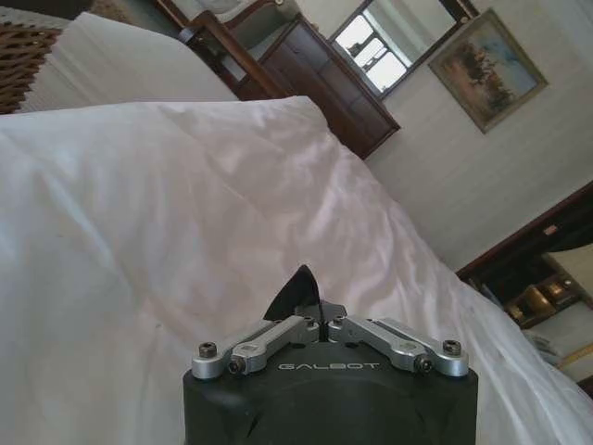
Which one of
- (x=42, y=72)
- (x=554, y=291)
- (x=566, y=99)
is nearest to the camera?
(x=42, y=72)

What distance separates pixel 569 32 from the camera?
287.6cm

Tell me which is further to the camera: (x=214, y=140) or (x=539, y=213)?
(x=539, y=213)

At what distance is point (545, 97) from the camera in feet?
10.00

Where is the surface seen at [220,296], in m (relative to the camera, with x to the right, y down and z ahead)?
(-0.059, 0.052, 0.275)

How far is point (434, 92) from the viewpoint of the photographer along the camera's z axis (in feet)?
10.35

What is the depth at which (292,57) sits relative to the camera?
2.77 metres

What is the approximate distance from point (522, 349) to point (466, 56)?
8.763 feet

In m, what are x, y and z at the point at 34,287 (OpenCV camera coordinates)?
(-0.118, 0.027, 0.162)

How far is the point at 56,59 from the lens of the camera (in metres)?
0.65

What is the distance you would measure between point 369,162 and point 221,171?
3177 mm

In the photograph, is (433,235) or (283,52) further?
(433,235)

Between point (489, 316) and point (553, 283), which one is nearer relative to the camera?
point (489, 316)

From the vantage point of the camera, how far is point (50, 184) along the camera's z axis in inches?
7.61

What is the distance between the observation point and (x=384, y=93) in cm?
317.6

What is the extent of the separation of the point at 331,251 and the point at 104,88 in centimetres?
54.0

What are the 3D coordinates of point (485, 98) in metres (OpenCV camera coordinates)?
(1.604, -1.097, 3.106)

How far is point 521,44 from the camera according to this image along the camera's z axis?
294.3 cm

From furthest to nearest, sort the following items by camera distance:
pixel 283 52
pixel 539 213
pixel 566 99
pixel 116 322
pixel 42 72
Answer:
pixel 539 213
pixel 566 99
pixel 283 52
pixel 42 72
pixel 116 322

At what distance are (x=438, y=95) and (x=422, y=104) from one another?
0.15 meters

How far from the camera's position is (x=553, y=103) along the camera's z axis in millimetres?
3054

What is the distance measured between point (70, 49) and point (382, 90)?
285.7cm

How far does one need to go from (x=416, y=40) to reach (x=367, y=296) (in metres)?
3.08
